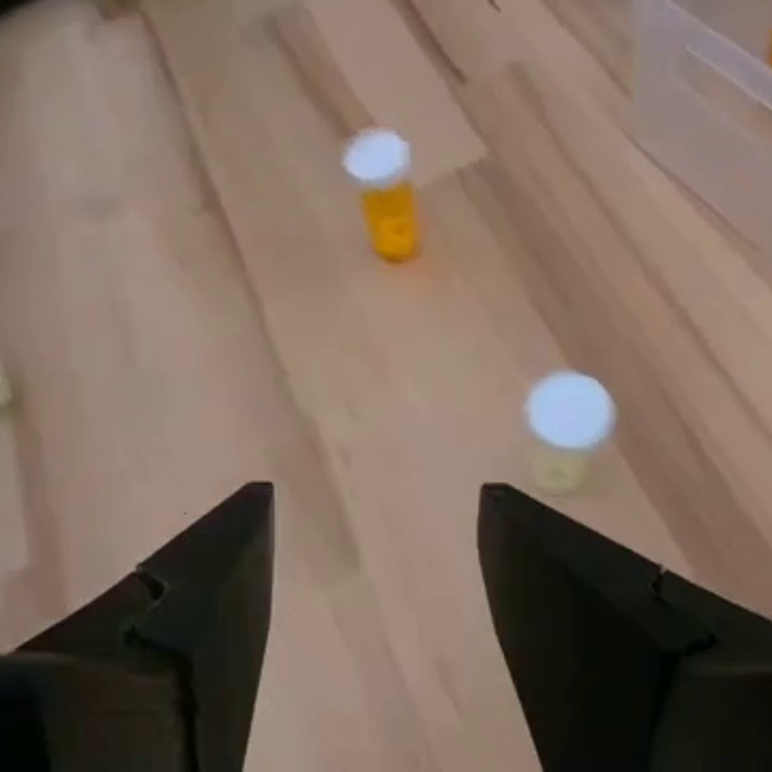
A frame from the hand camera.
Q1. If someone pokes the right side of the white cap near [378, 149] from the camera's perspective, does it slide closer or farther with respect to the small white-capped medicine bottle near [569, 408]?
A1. Farther

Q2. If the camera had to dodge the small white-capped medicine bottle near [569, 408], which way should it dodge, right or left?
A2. Left

